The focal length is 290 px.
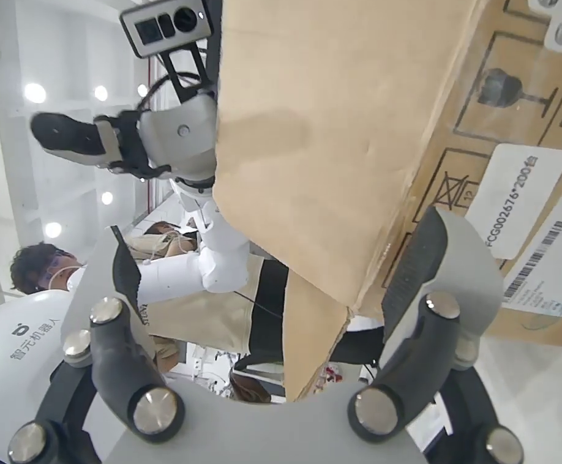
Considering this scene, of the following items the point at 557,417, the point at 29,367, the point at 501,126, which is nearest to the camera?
the point at 501,126

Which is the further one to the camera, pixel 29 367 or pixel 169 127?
pixel 29 367

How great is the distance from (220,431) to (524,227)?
0.15 meters

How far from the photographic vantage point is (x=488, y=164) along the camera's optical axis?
12.1 centimetres

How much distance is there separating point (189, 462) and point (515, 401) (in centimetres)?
29.5

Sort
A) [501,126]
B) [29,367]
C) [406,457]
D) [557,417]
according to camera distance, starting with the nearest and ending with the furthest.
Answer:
[406,457]
[501,126]
[557,417]
[29,367]

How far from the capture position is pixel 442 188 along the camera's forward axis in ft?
0.41

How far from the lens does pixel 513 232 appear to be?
0.14 meters

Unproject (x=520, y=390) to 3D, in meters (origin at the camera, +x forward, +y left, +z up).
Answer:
(0.243, -0.193, -0.129)

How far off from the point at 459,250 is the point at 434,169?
1.99 inches

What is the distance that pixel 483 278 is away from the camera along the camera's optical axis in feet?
0.27

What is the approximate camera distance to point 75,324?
0.09m

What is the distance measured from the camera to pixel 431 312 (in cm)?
7.5

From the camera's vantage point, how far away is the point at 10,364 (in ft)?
1.26

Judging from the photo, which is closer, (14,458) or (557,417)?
(14,458)

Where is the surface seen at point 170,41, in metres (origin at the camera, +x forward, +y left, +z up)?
(0.218, 0.089, 0.149)

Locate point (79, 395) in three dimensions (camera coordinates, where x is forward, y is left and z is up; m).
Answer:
(0.079, 0.051, -0.042)

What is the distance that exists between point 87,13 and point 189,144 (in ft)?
17.77

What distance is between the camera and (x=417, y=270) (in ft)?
0.31

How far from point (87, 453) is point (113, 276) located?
1.74 inches

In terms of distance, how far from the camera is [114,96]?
4.69 metres

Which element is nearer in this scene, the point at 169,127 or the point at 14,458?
the point at 14,458

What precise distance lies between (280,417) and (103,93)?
5708mm
